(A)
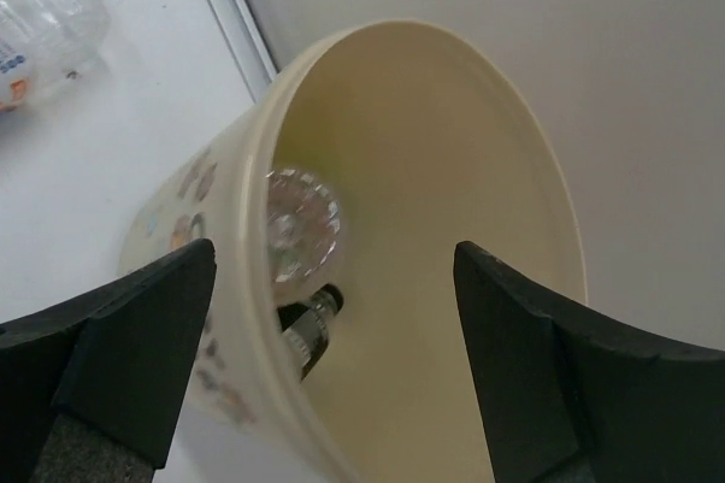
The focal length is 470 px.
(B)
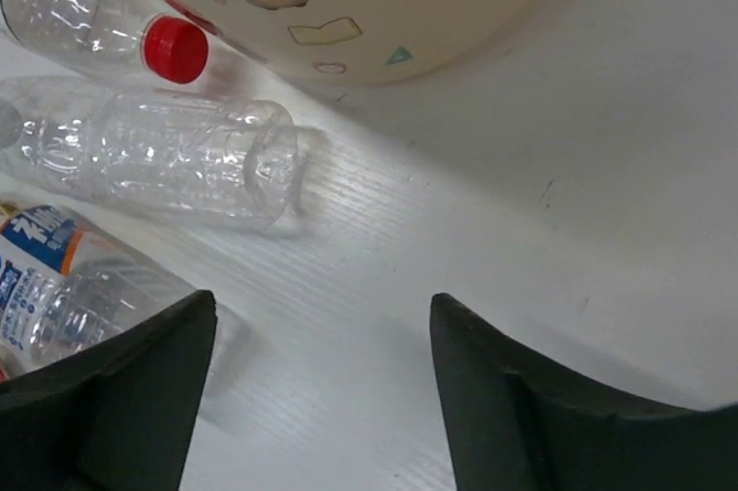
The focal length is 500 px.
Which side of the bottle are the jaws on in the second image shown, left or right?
right
